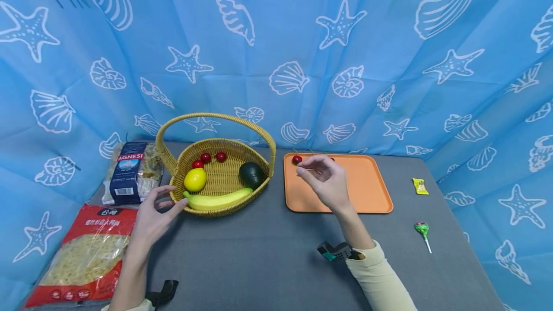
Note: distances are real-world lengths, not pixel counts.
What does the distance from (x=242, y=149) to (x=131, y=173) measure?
0.983 ft

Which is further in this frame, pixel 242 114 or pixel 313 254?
pixel 242 114

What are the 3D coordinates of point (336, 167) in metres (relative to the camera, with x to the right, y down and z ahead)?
(0.127, 0.029, 0.407)

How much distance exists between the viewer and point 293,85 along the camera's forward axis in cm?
51.9

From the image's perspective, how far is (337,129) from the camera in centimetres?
61.0

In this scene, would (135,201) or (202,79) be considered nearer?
(202,79)

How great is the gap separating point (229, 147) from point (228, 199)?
0.614 feet

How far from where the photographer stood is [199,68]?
1.517 ft

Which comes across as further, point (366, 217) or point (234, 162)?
point (234, 162)

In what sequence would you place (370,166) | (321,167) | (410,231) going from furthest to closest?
1. (370,166)
2. (410,231)
3. (321,167)

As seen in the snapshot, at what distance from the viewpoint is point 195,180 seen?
1.803 ft

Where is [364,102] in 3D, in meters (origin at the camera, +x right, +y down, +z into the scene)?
(0.242, -0.152, 0.543)

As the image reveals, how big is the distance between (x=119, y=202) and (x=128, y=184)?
0.198 feet

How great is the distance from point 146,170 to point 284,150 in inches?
16.19

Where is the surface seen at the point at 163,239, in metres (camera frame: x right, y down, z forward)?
(-0.262, 0.228, 0.492)

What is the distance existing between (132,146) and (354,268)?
0.660 metres

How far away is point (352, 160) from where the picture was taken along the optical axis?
661mm

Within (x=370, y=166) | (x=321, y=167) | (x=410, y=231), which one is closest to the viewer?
(x=321, y=167)

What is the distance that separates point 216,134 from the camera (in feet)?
2.213

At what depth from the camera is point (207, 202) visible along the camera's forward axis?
20.11 inches

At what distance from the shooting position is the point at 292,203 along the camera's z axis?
22.51 inches

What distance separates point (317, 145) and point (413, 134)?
0.292 m

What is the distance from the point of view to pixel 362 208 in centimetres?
56.4
